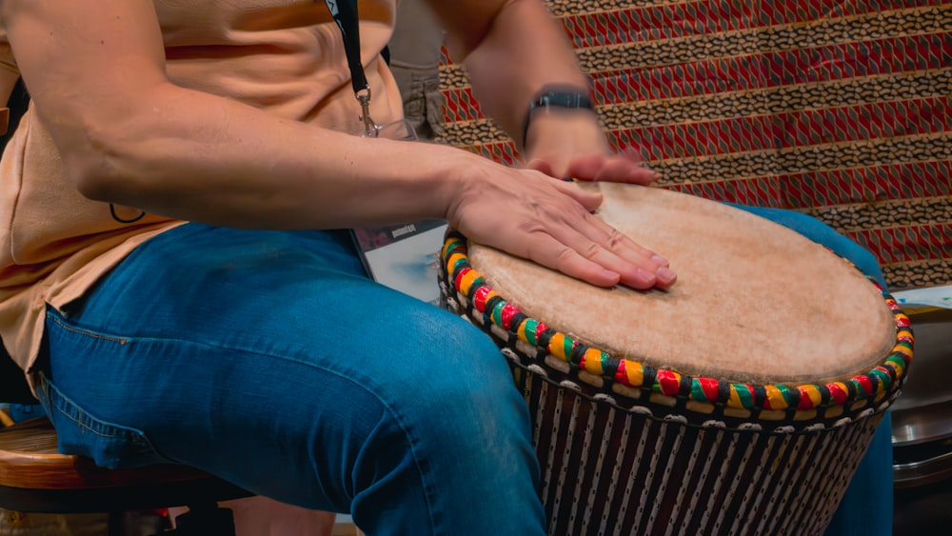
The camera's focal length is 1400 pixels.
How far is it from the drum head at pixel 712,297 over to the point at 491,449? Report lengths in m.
0.23 metres
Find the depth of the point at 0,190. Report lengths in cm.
109 centimetres
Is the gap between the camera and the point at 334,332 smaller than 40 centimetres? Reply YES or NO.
NO
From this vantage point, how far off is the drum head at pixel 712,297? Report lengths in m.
1.05 metres
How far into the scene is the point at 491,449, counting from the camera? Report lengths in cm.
93 centimetres
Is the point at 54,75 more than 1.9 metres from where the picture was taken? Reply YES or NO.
NO
